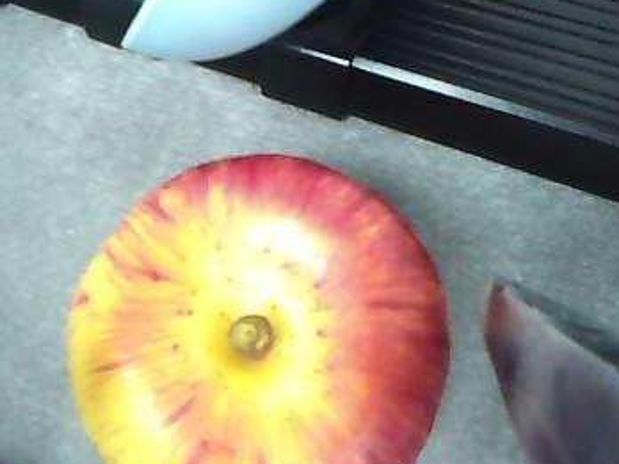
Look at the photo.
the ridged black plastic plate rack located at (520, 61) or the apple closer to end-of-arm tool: apple
